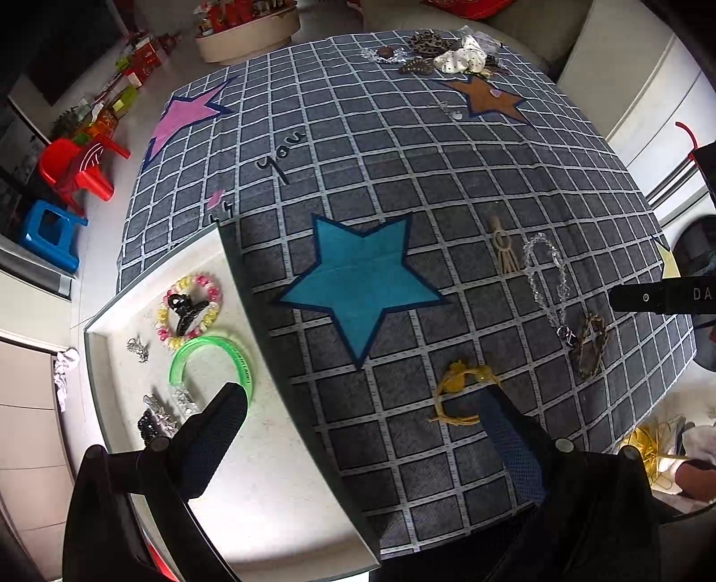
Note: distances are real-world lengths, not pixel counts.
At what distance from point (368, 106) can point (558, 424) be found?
1.303 ft

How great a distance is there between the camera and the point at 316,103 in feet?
0.93

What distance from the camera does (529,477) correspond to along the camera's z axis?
0.06 metres

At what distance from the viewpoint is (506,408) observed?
0.08m

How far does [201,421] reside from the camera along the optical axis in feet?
0.24

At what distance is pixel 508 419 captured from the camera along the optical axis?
3.06 inches

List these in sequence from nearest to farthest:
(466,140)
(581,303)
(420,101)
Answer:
(581,303) < (466,140) < (420,101)

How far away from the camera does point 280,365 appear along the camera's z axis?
202 mm

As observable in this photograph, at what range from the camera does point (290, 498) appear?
0.17m

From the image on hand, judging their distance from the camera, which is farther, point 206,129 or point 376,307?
point 206,129

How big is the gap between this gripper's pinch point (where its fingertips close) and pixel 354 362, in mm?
73

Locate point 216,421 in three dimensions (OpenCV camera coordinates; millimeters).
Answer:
(-49, 39, 79)

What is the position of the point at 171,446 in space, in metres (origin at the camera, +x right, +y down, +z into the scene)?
(-0.059, 0.043, 0.062)

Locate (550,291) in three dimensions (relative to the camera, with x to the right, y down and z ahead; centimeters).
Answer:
(17.3, -1.3, 21.0)

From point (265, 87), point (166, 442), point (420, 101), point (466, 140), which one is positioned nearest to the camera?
point (166, 442)

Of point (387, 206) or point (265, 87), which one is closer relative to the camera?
point (387, 206)

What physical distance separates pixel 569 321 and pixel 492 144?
0.21 metres

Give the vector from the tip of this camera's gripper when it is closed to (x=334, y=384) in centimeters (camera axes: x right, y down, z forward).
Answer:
(-1.9, 2.4, 6.9)

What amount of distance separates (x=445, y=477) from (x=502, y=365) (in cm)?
10.0

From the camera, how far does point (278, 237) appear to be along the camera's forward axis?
0.762ft

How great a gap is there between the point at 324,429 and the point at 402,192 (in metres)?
0.21

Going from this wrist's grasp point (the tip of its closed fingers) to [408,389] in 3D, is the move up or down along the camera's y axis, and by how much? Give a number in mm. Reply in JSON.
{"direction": "down", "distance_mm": 27}

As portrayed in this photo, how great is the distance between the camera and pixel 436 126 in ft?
0.87

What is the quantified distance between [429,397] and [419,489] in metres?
0.08

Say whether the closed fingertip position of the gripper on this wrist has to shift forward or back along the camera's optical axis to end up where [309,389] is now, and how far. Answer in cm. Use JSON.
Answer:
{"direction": "forward", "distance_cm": 6.9}
